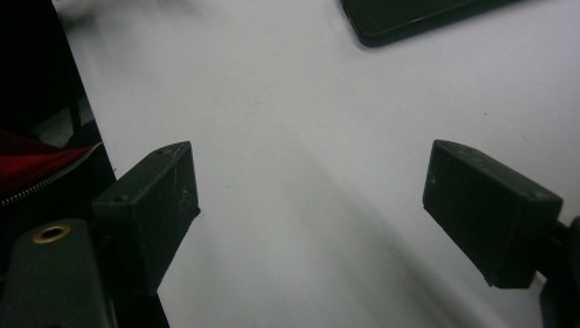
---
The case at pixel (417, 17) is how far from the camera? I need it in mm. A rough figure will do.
194 millimeters
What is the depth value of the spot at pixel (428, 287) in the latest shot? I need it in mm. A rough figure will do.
119 millimeters
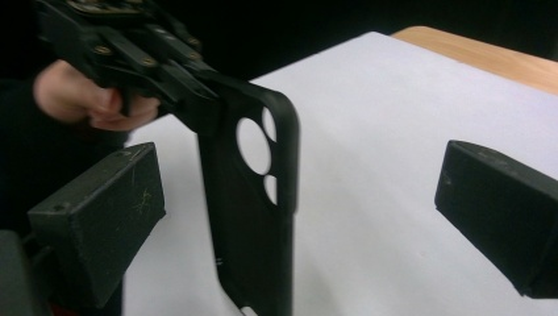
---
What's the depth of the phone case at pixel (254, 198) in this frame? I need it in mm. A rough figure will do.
146 millimeters
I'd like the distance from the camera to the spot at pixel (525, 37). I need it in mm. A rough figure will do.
1157 millimeters
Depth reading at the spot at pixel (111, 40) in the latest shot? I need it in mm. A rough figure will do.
158 millimeters
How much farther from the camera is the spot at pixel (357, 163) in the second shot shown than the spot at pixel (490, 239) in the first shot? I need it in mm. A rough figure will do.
243 millimeters
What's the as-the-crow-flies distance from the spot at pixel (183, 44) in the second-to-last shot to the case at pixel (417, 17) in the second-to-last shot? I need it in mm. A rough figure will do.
187 millimeters
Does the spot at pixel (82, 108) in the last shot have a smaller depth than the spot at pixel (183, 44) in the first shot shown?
yep
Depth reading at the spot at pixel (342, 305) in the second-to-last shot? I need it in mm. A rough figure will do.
124 millimeters
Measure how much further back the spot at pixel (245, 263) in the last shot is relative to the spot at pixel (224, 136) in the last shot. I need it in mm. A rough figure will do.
27 millimeters
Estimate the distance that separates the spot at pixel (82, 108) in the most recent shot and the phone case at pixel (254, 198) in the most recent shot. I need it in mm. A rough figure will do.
149 millimeters
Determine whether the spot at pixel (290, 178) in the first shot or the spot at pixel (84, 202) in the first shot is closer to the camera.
the spot at pixel (290, 178) in the first shot
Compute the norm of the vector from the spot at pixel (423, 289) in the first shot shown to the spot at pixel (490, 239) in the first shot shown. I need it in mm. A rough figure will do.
58 millimeters
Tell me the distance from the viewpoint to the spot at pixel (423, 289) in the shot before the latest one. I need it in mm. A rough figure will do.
119 millimeters
